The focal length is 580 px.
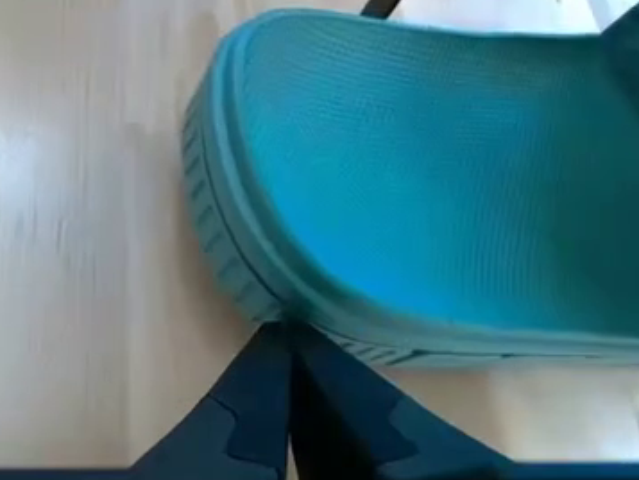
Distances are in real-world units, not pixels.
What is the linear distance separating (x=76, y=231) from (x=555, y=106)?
0.12m

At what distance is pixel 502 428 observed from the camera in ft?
0.50

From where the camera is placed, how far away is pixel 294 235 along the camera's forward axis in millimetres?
112

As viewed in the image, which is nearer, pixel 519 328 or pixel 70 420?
pixel 70 420

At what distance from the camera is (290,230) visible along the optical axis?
11.2 cm

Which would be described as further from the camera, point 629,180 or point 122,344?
point 629,180

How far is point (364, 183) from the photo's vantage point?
13.2 centimetres

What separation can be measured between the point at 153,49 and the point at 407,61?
2.68 inches

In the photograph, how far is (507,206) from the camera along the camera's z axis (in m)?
0.15

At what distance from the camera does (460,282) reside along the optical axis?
134 millimetres

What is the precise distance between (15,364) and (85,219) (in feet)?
0.12

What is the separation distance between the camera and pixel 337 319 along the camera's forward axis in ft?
0.38

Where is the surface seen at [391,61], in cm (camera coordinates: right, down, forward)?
(1.6, -4.3, 14.5)

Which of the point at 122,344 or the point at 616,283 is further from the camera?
the point at 616,283

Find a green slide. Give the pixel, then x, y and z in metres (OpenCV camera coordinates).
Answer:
[498, 192], at (0.042, -0.011, 0.147)

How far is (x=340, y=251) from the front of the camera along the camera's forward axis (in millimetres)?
120

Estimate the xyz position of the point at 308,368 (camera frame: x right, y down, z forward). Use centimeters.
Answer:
(-0.2, 1.9, 8.6)

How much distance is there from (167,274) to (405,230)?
5.5 cm
